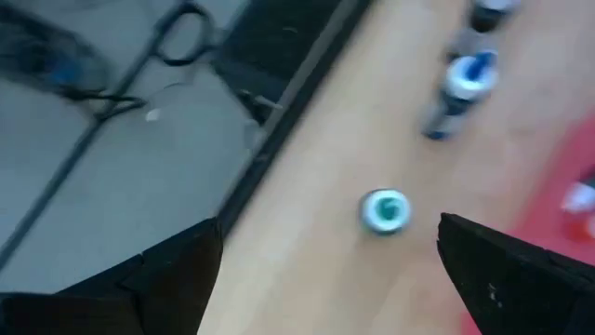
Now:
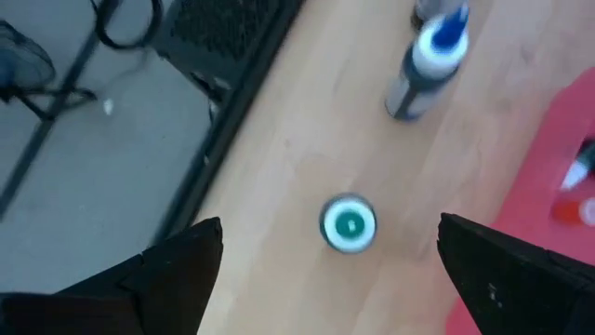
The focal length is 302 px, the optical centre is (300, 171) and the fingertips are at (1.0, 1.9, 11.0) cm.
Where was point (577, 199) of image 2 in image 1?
[585, 216]
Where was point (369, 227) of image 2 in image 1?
[405, 211]
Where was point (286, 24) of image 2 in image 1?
[334, 52]
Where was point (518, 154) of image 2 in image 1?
[534, 174]
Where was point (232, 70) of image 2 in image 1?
[277, 88]
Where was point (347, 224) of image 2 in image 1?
[386, 208]
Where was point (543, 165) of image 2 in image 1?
[555, 185]
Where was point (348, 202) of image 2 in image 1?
[387, 191]
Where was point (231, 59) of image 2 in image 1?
[278, 78]
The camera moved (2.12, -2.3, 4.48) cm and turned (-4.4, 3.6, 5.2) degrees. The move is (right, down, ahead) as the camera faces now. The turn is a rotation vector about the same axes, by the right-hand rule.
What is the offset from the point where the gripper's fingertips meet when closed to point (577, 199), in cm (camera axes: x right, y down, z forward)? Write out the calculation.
Match in image 1: (585, 216)
Lens distortion: small
Corrected for the turn = (585, 216) rotated by (4.4, -3.6, -5.2) degrees = (551, 167)
Parallax in y = 167 - 199 = -32 px
Pixels from centre = 167 - 171 = -4 px
Depth = (focal length * move down - pixels from centre * move ahead) / parallax = (302 * (-2.3) - (-4) * 4.48) / (-32) = (-694.6 - (-17.92)) / (-32) = -676.68 / (-32) = 21.1 cm
Right of the camera ~ 19.7 cm
Down from the camera ~ 2.0 cm
Offset = (right, down, depth) - fingertips = (19.7, 2.0, 21.1) - (1.0, 1.9, 11.0) = (18.7, 0.1, 10.1) cm
Between the fingers? no
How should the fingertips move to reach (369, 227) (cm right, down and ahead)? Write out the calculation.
Match in image 1: (405, 211)
Lens distortion: small
Corrected for the turn = (405, 211) rotated by (4.4, -3.6, -5.2) degrees = (386, 179)
Parallax in y = 179 - 227 = -48 px
Pixels from centre = 179 - 171 = 8 px
Depth = (focal length * move down - pixels from centre * move ahead) / parallax = (302 * (-2.3) - 8 * 4.48) / (-48) = (-694.6 - 35.84) / (-48) = -730.44 / (-48) = 15.2 cm
Right of the camera = (x - centre x) * depth / focal length = (369 - 300) * 15.2 / 302 = 3.5 cm
Down from the camera = (y - centre y) * depth / focal length = (227 - 171) * 15.2 / 302 = 2.8 cm
Offset = (right, down, depth) - fingertips = (3.5, 2.8, 15.2) - (1.0, 1.9, 11.0) = (2.5, 0.9, 4.2) cm
Between the fingers? no
